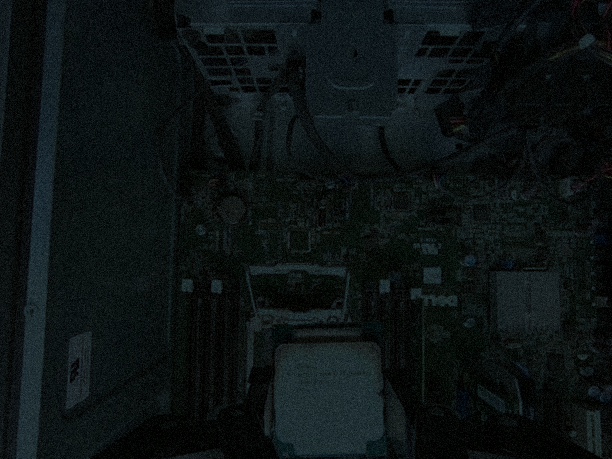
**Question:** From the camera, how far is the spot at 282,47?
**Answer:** roughly 8.8 in

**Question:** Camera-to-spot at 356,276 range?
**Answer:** roughly 10.8 in

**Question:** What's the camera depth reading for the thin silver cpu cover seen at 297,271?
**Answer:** roughly 10.8 in

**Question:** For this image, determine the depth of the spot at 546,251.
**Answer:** roughly 10.6 in

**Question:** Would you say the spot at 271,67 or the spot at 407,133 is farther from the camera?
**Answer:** the spot at 407,133

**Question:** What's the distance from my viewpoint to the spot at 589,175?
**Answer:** roughly 10.9 in

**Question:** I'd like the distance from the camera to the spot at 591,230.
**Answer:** roughly 10.5 in

